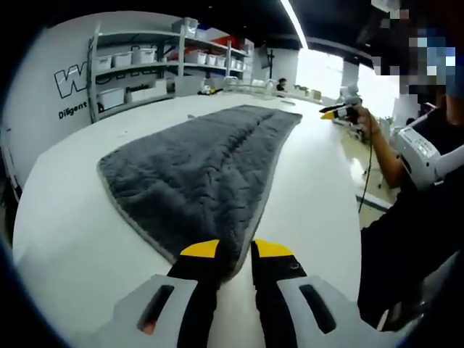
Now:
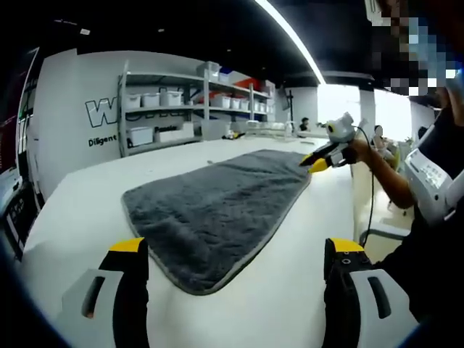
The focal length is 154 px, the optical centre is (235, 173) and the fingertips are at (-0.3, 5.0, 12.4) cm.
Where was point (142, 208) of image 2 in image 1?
[123, 176]
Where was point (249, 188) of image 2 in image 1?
[234, 142]
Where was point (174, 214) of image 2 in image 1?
[162, 178]
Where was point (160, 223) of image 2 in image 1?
[149, 193]
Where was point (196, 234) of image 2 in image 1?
[194, 201]
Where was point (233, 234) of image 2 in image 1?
[229, 195]
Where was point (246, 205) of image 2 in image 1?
[233, 161]
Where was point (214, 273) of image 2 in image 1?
[230, 249]
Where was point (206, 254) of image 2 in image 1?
[213, 225]
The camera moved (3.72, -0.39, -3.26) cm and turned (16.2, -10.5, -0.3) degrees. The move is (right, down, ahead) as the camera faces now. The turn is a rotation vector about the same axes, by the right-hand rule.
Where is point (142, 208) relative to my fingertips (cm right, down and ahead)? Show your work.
Same point in image 1: (123, 176)
Lens distortion: too large to triangulate
Depth ≈ 24.8 cm
Right of the camera ≈ -17.7 cm
Down from the camera ≈ 6.8 cm
Offset = (right, down, depth) − fingertips = (-17.7, 6.8, 24.8) − (-0.3, 5.0, 12.4) = (-17.4, 1.8, 12.4) cm
Between the fingers? no
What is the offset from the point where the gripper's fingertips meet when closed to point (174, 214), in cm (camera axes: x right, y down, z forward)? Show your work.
Same point in image 1: (162, 178)
Lens distortion: small
Without the rotation = (162, 178) rotated by (-16.2, 10.5, 0.3) degrees = (192, 221)
Disparity in x = 192 − 174 = 18 px
Pixels from centre = 192 − 235 = -43 px
Depth = (focal length × move right − pixels from centre × move ahead) / disparity = (154 × 3.72 − (-43) × (-3.26)) / 18 = (572.88 − 140.18) / 18 = 432.7 / 18 = 24.0 cm
Right of the camera ≈ -10.3 cm
Down from the camera ≈ 7.0 cm
Offset = (right, down, depth) − fingertips = (-10.3, 7.0, 24.0) − (-0.3, 5.0, 12.4) = (-10.0, 2.0, 11.6) cm
Between the fingers? no
